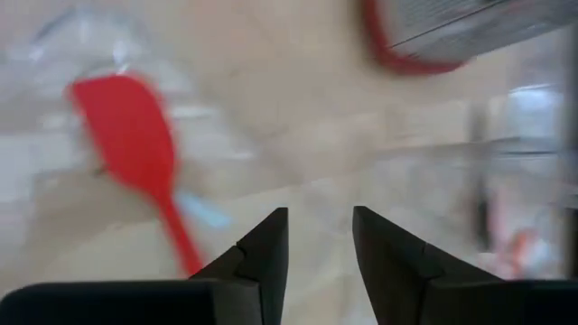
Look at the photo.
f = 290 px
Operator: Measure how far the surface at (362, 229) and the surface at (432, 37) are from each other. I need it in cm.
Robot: Close to 19.2 cm.
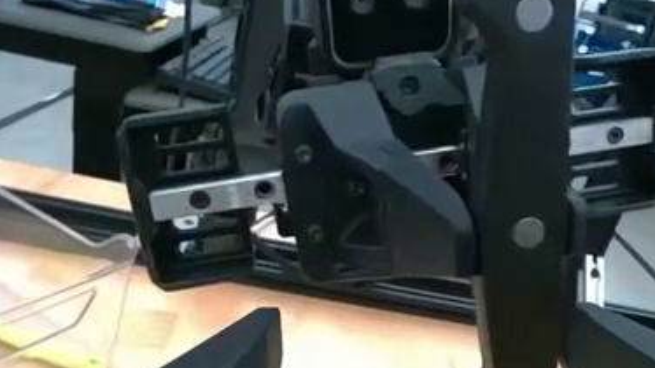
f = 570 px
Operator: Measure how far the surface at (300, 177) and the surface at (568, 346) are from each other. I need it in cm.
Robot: Close to 8.7 cm.
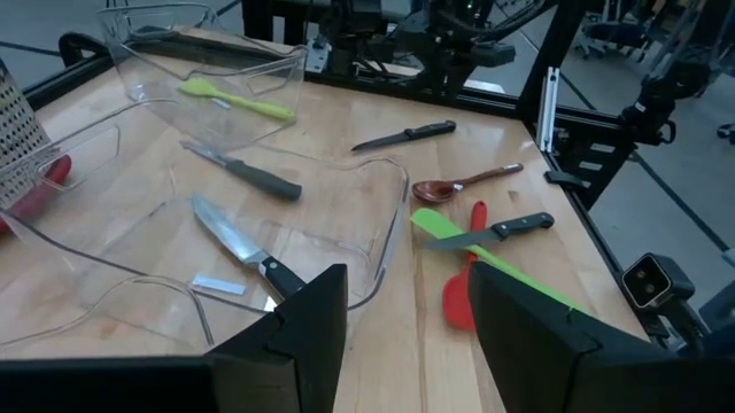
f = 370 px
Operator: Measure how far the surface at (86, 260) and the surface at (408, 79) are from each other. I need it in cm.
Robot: Close to 54.8 cm.
